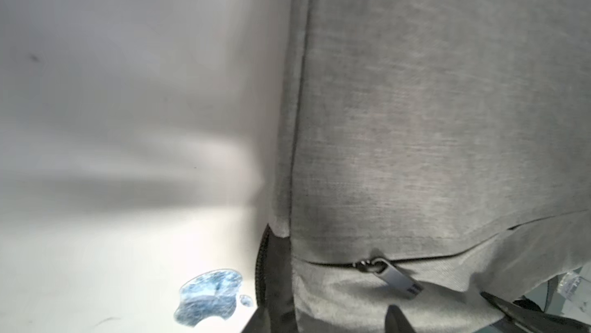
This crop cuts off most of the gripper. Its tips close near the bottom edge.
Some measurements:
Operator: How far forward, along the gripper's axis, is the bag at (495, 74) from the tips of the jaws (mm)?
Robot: 48 millimetres
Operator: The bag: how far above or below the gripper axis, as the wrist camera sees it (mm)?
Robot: 72 millimetres up
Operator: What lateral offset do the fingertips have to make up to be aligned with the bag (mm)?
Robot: 65 millimetres right
